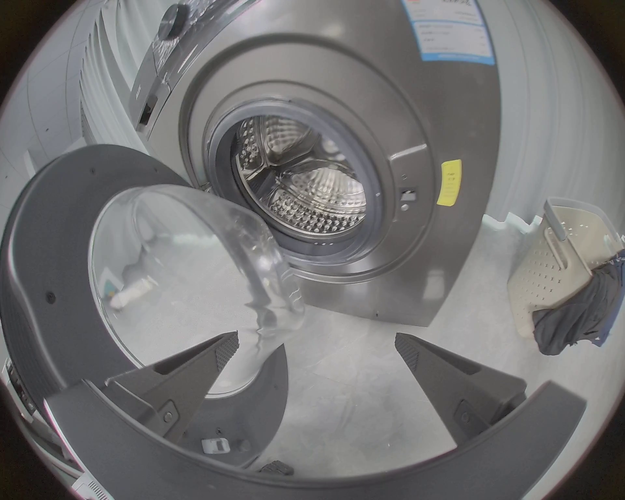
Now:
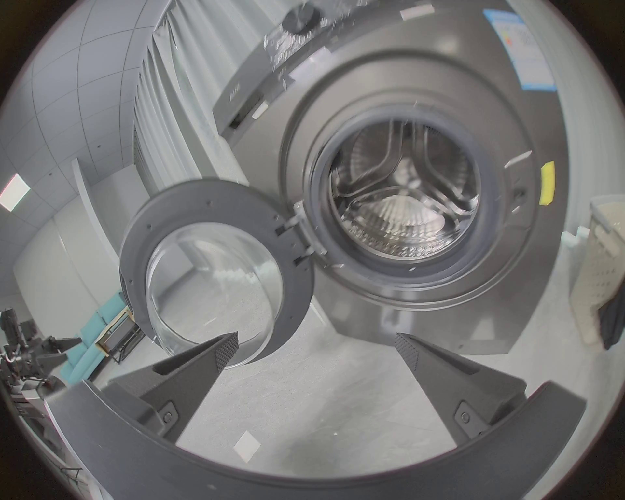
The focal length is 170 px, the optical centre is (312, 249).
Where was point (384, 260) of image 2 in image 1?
[298, 235]
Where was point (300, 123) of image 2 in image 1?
[191, 117]
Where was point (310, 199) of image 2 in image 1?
[215, 185]
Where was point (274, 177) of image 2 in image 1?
[184, 165]
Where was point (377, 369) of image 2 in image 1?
[308, 328]
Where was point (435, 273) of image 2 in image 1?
[333, 253]
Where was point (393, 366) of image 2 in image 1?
[321, 326]
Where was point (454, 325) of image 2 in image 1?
[363, 297]
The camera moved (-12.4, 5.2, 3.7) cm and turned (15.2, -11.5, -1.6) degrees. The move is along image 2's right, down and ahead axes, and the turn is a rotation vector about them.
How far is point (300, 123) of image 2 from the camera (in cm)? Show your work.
Match in image 1: (191, 117)
Lens distortion: too large to triangulate
Estimated depth ≈ 24.0 cm
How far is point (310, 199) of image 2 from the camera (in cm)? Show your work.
Match in image 1: (215, 185)
Lens distortion: too large to triangulate
Estimated depth ≈ 32.3 cm
